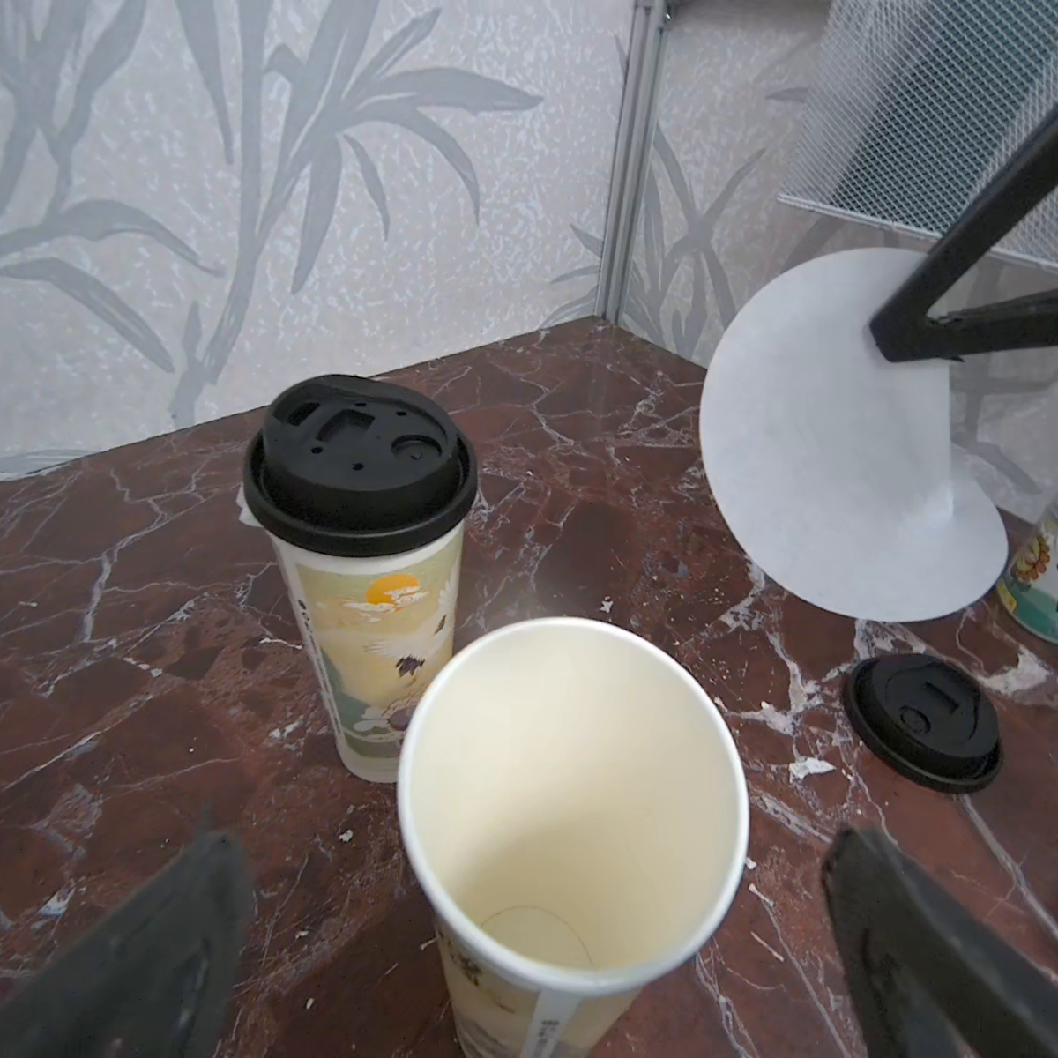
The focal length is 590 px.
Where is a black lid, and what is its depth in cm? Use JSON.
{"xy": [359, 457], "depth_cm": 21.8}
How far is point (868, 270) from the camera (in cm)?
19.0
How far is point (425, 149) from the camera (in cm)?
63.2
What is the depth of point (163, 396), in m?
0.561
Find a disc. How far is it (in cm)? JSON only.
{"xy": [859, 512], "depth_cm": 19.2}
